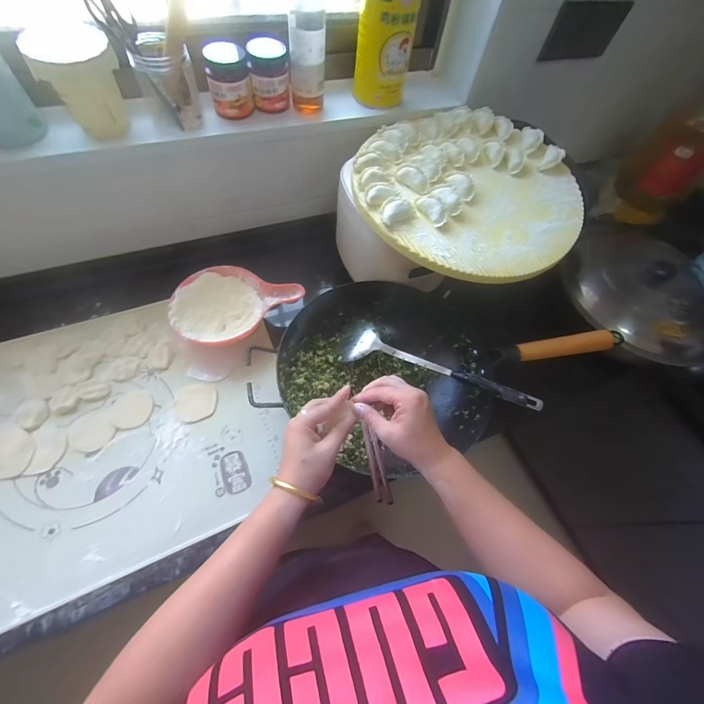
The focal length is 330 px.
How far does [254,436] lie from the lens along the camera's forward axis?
0.552m

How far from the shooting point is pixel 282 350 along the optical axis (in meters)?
0.531

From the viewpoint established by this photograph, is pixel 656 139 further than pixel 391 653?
Yes

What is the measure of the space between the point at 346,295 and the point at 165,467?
41.4 cm

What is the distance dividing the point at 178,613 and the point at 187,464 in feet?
0.910

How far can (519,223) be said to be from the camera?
555mm

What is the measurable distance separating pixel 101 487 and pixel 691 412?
1.077 m

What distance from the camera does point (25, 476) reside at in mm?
493

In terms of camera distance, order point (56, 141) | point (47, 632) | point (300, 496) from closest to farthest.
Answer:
point (300, 496) < point (47, 632) < point (56, 141)

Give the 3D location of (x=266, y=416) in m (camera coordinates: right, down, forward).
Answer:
(-0.147, 0.110, 0.571)

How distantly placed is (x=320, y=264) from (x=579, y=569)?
3.520 feet

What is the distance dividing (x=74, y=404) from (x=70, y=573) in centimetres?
24.7

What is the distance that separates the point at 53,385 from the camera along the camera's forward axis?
1.842ft

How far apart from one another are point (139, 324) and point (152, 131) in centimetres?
33.2

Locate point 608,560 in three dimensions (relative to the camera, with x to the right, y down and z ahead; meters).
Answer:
(0.800, 0.651, 1.037)

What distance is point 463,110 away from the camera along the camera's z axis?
0.646 m

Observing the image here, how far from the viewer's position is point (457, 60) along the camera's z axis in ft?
2.151

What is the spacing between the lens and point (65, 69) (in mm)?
445

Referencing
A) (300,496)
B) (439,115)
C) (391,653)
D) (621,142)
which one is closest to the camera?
(391,653)

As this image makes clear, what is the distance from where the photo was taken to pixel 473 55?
0.623 meters

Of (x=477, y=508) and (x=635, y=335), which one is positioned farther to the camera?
(x=635, y=335)

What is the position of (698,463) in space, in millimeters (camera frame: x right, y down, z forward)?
(738, 238, 707)

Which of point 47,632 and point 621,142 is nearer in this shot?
point 47,632
